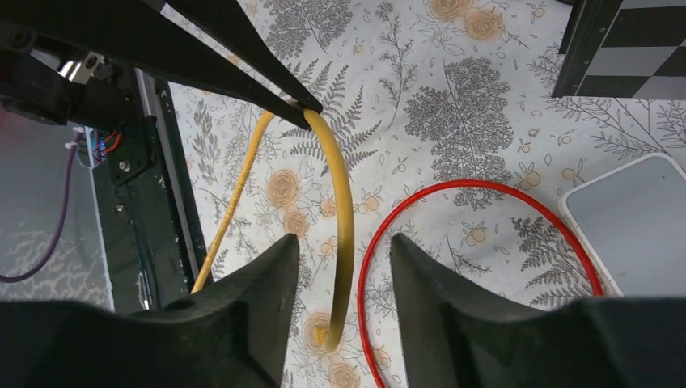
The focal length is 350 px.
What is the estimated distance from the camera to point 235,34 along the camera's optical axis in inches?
4.47

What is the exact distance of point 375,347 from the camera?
299 mm

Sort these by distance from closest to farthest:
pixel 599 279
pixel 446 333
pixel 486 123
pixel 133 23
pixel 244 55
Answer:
pixel 446 333, pixel 133 23, pixel 244 55, pixel 599 279, pixel 486 123

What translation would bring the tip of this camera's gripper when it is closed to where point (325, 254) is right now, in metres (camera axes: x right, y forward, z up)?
(-0.019, 0.181, -0.035)

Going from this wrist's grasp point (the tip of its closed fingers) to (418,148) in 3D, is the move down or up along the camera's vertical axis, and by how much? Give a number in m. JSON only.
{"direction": "up", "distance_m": 0.062}

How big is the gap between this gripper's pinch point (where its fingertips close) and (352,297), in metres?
0.179

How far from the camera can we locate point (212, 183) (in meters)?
0.397

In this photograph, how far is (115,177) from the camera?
0.455m

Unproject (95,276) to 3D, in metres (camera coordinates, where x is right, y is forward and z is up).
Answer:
(-0.326, 0.450, -0.101)

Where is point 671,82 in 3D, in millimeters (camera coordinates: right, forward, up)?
(208, 222, 74)

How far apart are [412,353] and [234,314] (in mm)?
61

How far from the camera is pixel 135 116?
453mm

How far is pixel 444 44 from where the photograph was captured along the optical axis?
0.313 metres

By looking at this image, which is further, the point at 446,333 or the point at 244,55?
the point at 244,55

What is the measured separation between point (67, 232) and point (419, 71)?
20.27 inches

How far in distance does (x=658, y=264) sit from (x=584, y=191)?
60 mm

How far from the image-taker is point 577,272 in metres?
0.250

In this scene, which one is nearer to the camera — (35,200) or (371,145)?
(371,145)

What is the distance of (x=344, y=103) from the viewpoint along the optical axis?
0.345m

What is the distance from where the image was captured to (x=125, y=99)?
1.494 ft

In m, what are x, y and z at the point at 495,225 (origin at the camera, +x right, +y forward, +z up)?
(0.118, 0.276, -0.022)

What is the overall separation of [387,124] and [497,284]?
0.166 meters

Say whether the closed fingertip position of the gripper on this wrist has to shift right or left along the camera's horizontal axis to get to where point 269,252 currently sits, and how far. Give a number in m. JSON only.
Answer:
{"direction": "left", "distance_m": 0.025}

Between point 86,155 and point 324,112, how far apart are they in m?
0.377

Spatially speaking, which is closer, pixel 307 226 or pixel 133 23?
pixel 133 23

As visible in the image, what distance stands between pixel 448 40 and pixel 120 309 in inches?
18.53

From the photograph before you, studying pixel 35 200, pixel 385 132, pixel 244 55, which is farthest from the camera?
pixel 35 200
